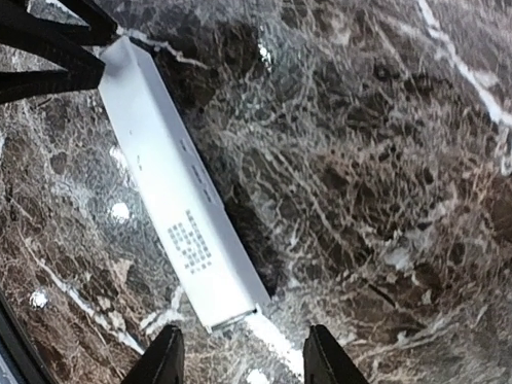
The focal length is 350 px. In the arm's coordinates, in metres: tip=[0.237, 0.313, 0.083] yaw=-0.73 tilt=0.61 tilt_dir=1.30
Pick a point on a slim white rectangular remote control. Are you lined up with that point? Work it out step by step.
Slim white rectangular remote control: at (223, 285)
Going straight down, the gripper lands at: (290, 284)
Error right in the picture ≈ -0.024 m
Error up in the picture ≈ 0.004 m
Picture right, in the arm's axes = (cos(yaw), sin(yaw)) = (cos(-0.73), sin(-0.73)) = (0.745, -0.667)
Picture up, in the arm's axes = (-sin(yaw), cos(yaw)) = (0.667, 0.745)
Move = error right × picture right + error up × picture up = -0.024 × (0.745, -0.667) + 0.004 × (0.667, 0.745) = (-0.015, 0.019) m
Goal = tip + move = (0.237, 0.313) + (-0.015, 0.019) = (0.222, 0.332) m
Length of the move = √((-0.015)² + 0.019²) = 0.024 m
Lined up (within 0.02 m)? 0.024 ≥ 0.02, so no
